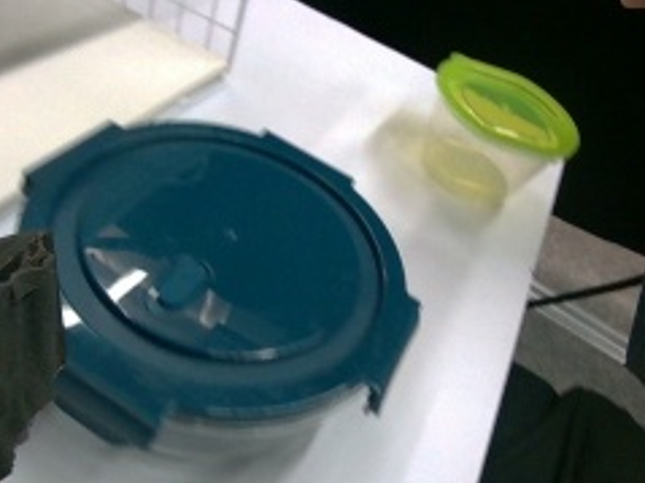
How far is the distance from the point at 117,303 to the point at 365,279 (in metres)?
0.096

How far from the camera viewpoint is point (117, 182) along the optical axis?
22.4cm

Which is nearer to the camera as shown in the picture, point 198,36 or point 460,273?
point 460,273

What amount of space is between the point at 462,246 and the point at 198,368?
0.786ft

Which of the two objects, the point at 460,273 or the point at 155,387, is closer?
the point at 155,387

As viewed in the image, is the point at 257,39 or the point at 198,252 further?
the point at 257,39

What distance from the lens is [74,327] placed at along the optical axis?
17.6cm

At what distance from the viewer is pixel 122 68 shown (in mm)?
370

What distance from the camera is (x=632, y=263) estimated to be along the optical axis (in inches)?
58.47

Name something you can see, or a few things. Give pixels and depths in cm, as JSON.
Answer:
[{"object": "container", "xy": [217, 276], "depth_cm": 20.9}, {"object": "green-lidded cup", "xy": [495, 130], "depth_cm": 37.6}]

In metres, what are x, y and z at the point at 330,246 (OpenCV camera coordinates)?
(0.003, 0.002, 0.239)

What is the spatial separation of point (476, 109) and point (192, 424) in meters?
0.292

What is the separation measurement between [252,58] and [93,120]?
170mm

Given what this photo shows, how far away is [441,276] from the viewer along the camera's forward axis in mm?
353

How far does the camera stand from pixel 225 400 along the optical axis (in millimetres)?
178

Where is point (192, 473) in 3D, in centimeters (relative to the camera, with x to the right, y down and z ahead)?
(-5.0, 9.0, 22.5)

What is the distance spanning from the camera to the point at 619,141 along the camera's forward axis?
1121 mm

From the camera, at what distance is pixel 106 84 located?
353 millimetres
